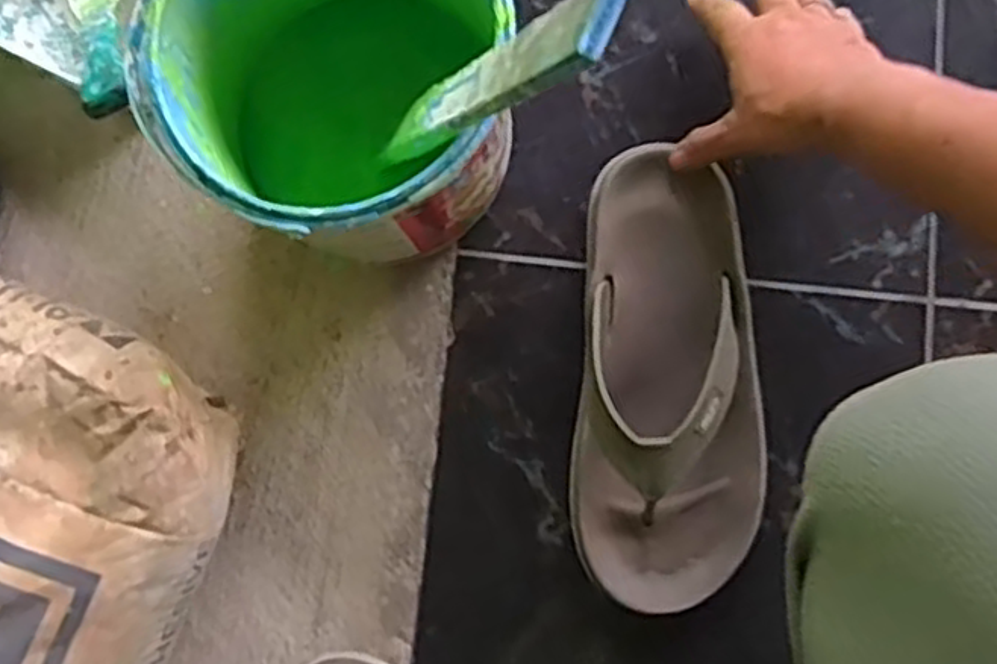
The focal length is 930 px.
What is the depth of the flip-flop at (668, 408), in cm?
56.8
